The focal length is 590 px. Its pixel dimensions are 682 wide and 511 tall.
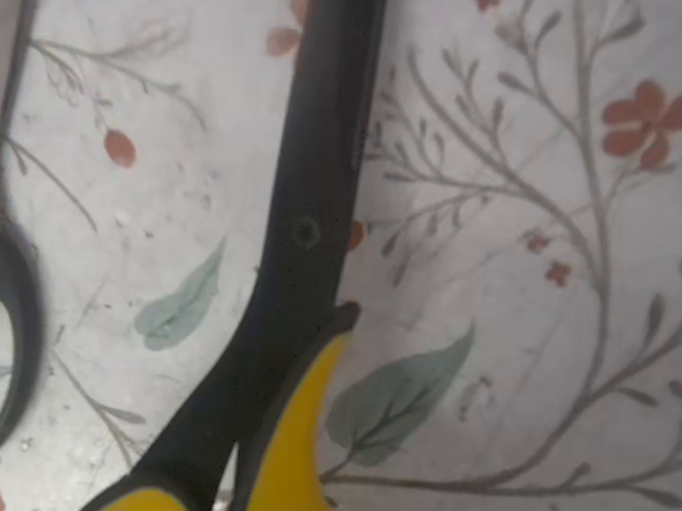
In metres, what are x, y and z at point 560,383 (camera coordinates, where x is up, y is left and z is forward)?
(-0.022, -0.036, 0.113)

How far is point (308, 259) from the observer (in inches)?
4.10

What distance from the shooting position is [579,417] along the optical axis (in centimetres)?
11.3

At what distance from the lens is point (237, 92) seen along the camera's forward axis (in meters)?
0.12

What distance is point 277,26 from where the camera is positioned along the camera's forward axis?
0.12m

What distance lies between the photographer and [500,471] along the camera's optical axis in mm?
113

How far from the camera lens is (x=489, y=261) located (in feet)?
0.38

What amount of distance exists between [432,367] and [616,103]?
0.05 meters

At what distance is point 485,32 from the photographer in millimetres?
118

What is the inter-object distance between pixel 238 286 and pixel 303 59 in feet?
0.13

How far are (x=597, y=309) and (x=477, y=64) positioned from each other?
44mm

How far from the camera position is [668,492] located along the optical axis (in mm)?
111

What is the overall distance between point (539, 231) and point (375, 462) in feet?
0.16

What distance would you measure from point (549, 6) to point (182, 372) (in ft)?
0.29

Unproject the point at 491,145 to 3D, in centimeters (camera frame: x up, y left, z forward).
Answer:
(1.7, -2.4, 11.6)

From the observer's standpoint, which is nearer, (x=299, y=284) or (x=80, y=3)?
(x=299, y=284)

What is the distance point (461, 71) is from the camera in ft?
0.39

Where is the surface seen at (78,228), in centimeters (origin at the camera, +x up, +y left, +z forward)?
(0.6, 5.7, 12.1)

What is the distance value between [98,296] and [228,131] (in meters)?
0.04
